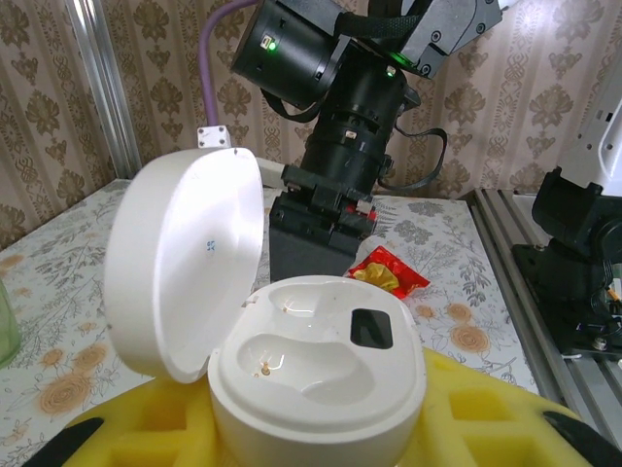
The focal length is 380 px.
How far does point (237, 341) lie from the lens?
0.08 m

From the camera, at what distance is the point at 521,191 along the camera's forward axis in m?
0.72

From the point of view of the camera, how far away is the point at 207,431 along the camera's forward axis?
0.07m

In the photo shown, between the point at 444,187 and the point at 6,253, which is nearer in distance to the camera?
the point at 6,253

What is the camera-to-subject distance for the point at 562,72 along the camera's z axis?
1.998ft

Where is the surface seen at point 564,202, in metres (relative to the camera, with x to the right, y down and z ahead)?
(0.259, -0.032, 0.389)

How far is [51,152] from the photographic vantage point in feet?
2.14

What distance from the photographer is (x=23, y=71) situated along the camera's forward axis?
59.0 centimetres

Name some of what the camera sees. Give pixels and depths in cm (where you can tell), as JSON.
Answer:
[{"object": "lid", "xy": [180, 263]}, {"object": "white charging case", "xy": [321, 379], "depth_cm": 7.5}]

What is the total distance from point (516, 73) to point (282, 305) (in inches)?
27.10

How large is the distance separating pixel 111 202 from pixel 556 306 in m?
0.72

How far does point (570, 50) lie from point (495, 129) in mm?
155

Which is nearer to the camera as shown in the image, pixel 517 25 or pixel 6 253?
pixel 6 253

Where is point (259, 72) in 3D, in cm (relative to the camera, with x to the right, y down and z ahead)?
(-3.6, -10.5, 24.6)

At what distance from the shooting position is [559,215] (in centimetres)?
39.3

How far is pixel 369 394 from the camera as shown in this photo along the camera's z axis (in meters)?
0.07

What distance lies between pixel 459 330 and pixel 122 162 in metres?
0.73

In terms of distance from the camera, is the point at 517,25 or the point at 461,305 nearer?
the point at 461,305
